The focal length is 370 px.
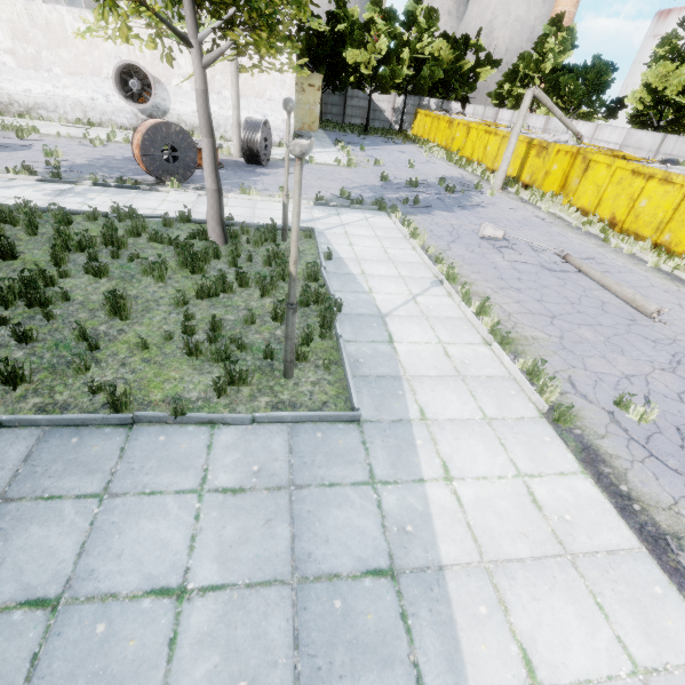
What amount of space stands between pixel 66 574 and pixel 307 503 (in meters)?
2.29

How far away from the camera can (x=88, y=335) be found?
19.9ft

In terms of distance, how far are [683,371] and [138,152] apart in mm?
16811

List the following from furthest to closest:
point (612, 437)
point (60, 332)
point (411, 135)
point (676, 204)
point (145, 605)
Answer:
point (411, 135)
point (676, 204)
point (60, 332)
point (612, 437)
point (145, 605)

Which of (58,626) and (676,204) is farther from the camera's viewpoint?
(676,204)

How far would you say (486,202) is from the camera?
58.4ft

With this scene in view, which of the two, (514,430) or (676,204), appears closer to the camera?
(514,430)

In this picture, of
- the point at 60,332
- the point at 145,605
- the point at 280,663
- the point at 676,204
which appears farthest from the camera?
the point at 676,204

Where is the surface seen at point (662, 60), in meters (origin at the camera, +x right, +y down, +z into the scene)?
(18.76, -16.55, 21.94)

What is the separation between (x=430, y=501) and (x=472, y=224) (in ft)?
42.1

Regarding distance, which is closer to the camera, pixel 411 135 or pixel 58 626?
pixel 58 626

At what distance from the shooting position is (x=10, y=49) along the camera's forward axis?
1958cm

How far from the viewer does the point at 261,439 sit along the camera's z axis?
477cm

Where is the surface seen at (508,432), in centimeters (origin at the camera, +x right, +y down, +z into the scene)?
(245, 134, 544)

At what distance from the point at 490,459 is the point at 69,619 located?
15.7 feet

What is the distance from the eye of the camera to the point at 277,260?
29.3ft

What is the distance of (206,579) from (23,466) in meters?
2.55

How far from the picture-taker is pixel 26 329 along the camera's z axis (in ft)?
18.4

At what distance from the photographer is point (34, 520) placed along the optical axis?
3.60 metres

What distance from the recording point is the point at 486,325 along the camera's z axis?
7664 mm

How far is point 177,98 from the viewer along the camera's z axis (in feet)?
71.5

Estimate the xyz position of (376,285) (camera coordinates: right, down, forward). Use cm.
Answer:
(83, -140, 901)

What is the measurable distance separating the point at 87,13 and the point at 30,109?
248 inches
